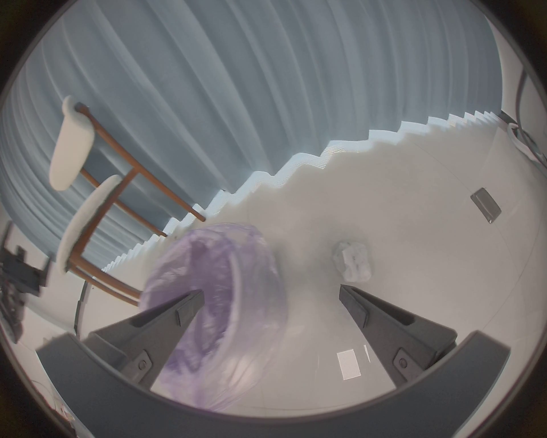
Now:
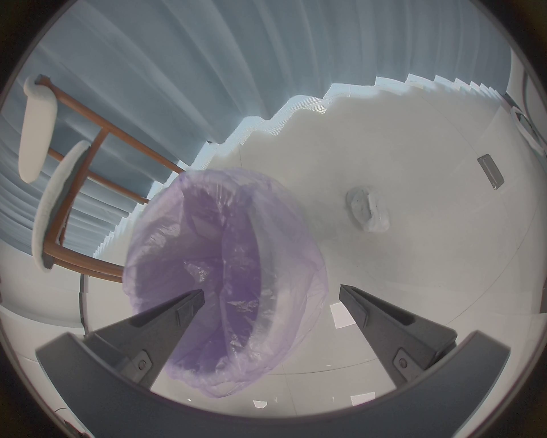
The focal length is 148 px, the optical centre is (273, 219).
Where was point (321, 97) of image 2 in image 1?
[319, 154]
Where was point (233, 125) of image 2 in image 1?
[244, 178]
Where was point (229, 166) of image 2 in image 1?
[238, 214]
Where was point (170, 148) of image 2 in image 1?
[189, 192]
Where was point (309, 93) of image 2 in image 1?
[309, 151]
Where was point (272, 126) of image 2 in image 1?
[277, 180]
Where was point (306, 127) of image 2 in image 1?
[305, 183]
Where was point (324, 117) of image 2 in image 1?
[323, 172]
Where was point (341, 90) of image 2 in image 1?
[339, 146]
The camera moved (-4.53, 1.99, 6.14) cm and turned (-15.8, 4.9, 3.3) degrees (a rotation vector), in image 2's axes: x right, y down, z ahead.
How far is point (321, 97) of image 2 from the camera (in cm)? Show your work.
Same point in image 1: (319, 154)
Lens distortion: too large to triangulate
Estimated depth ≈ 43.0 cm
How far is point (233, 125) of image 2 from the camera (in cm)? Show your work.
Same point in image 1: (244, 178)
Lens distortion: too large to triangulate
Estimated depth ≈ 51.6 cm
